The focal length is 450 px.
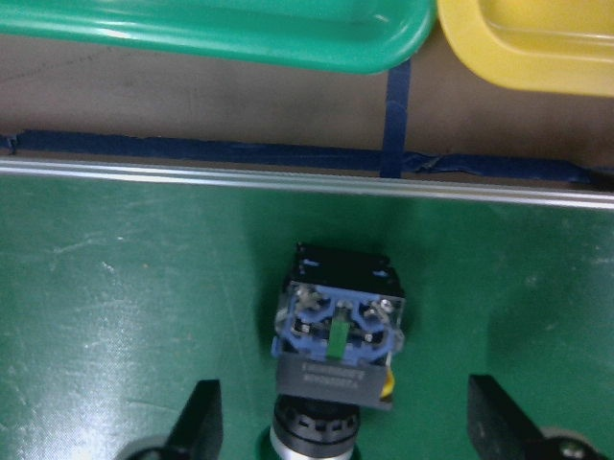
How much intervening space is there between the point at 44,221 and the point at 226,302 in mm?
65

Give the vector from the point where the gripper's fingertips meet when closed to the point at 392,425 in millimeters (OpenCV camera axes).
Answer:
(19, 15, 5)

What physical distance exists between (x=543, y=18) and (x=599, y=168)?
73 mm

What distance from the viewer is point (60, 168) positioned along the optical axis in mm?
145

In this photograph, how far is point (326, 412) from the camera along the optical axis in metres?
0.14

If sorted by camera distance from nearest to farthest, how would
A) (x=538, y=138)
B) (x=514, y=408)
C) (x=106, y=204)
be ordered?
(x=514, y=408)
(x=106, y=204)
(x=538, y=138)

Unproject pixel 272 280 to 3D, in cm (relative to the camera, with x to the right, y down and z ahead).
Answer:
(-1.2, 1.7, 15.0)

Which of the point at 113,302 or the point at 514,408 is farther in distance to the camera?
the point at 113,302

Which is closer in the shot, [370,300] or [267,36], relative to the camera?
[370,300]

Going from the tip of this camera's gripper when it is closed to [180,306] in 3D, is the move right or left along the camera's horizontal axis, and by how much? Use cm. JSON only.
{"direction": "left", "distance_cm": 5.6}

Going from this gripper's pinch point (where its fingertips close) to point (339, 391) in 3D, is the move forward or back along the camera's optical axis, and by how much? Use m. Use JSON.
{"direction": "back", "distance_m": 0.023}

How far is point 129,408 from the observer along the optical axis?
167mm

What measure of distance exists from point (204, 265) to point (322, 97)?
98 mm

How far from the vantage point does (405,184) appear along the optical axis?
14.8 centimetres

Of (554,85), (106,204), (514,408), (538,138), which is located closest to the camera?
(514,408)

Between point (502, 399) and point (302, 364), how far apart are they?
0.06m

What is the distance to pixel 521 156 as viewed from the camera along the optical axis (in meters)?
0.21

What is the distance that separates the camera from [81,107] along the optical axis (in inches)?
8.09

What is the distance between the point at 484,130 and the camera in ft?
0.67

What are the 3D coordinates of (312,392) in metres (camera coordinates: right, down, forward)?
(0.001, 0.050, 0.138)

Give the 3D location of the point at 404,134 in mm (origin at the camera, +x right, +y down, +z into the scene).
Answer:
(44, -44, 205)

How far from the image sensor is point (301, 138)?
0.21 metres

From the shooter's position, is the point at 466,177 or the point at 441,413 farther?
the point at 466,177

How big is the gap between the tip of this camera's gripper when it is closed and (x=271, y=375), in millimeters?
26

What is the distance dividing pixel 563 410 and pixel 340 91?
6.10 inches

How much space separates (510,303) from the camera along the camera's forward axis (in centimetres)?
14.9

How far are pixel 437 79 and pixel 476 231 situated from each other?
0.284 feet
